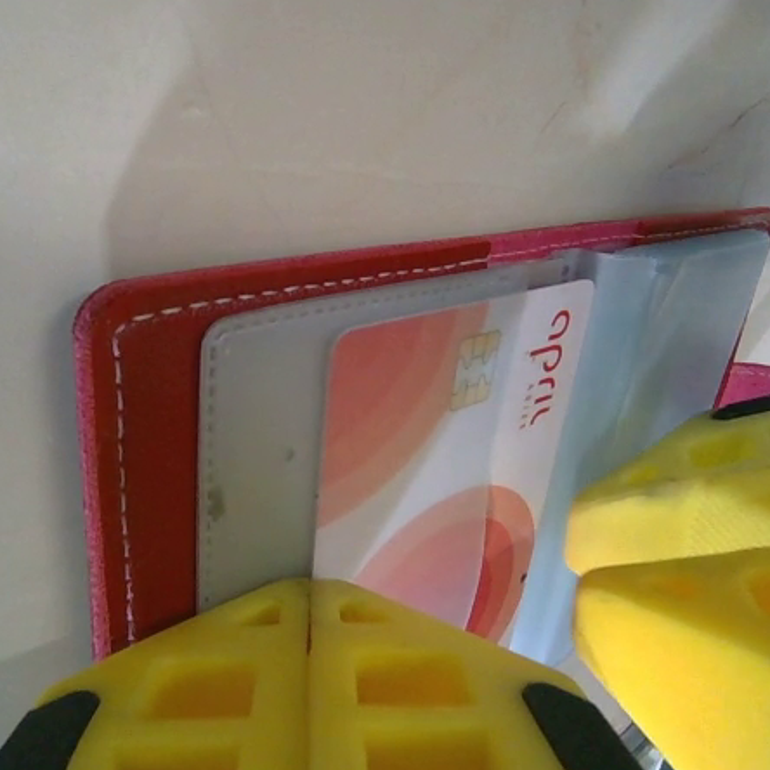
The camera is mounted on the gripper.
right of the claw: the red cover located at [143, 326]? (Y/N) N
